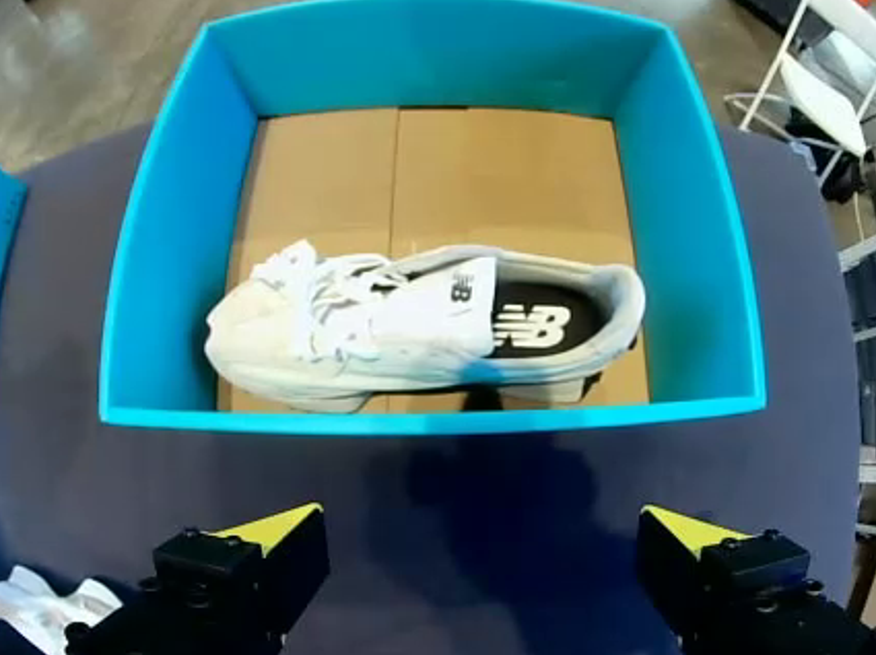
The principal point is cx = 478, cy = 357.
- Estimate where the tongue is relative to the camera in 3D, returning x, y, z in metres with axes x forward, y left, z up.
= [0.217, 0.022, 0.024]
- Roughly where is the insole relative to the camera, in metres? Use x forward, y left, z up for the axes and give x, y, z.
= [0.288, -0.038, 0.023]
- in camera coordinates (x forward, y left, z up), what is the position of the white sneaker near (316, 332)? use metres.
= [0.235, 0.096, 0.013]
